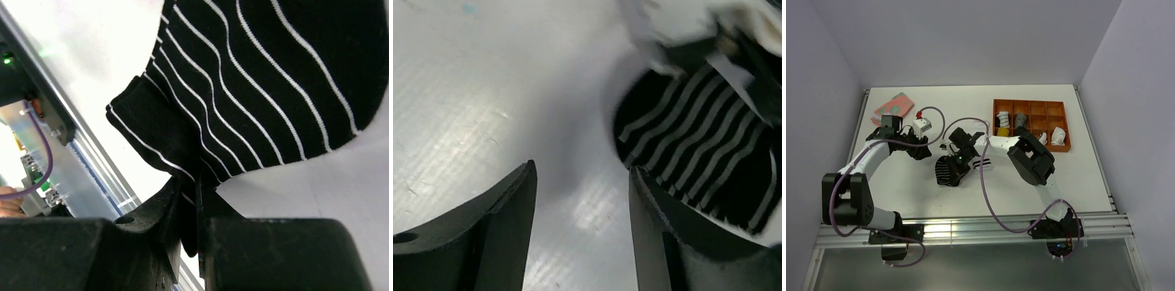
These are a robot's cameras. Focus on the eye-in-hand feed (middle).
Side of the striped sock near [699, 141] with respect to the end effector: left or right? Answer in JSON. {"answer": "right"}
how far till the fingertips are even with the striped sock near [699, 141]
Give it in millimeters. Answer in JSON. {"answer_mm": 67}
